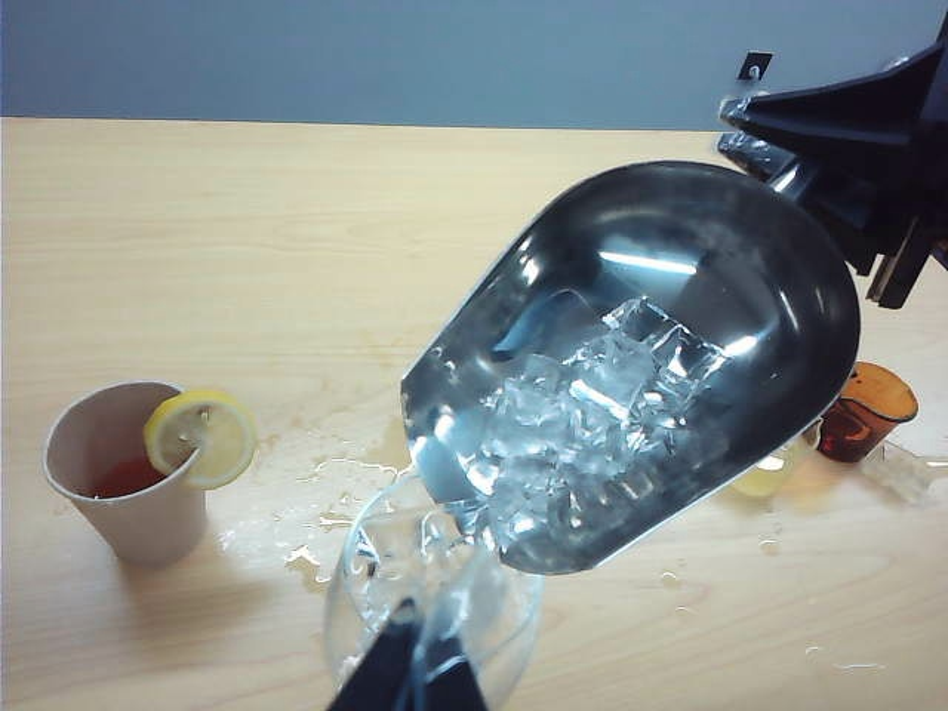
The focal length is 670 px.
Relative to my fingertips, how far to the side is the lemon slice at (202,437)?
A. 13.8 cm to the left
B. 13.8 cm to the right
A. 13.8 cm to the left
Before grasping the paper cup at (126,476), does the gripper need to go left?
A. No
B. Yes
B. Yes
Teleop check — nudging the hand 12 cm forward, would it still be short of the paper cup at (126,476)?
A. Yes
B. No
A. Yes
What's the along-axis gap between the gripper tips and the lemon slice at (202,437)?
A. 10.5 cm
B. 21.5 cm
C. 44.1 cm
D. 5.1 cm
B. 21.5 cm
